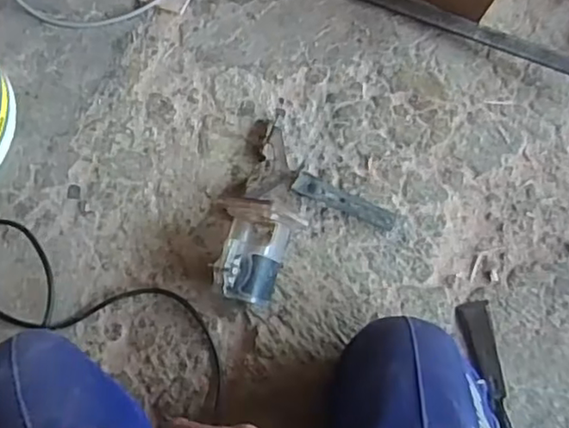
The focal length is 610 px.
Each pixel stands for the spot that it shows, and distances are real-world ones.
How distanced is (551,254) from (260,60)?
0.462 metres

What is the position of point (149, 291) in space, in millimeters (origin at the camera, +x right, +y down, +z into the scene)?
(-169, 96, 750)

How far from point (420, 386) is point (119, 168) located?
1.501 feet

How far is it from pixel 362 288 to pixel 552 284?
0.789 feet

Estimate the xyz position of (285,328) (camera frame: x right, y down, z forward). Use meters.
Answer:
(0.000, 0.138, 0.743)

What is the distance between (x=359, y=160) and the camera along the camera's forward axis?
815 mm

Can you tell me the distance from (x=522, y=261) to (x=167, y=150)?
0.481 m

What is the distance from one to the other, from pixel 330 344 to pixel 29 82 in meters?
0.532

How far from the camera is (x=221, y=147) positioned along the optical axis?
808 mm

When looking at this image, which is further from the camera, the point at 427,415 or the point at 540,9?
the point at 540,9

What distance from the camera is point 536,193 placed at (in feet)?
2.731

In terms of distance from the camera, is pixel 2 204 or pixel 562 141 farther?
pixel 562 141

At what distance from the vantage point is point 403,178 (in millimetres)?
813

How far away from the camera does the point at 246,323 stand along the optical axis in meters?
0.743

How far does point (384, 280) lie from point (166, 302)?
27.3cm

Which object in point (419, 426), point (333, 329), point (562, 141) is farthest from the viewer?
point (562, 141)

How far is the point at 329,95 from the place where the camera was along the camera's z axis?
843mm

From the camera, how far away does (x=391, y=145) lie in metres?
0.827

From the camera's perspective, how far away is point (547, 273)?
79.5cm

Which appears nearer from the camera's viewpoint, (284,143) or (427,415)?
(427,415)

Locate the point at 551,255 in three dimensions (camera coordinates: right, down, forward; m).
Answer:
(0.340, 0.053, 0.804)

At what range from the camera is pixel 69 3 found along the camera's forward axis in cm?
85.4

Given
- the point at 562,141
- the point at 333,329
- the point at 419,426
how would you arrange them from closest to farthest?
the point at 419,426 < the point at 333,329 < the point at 562,141
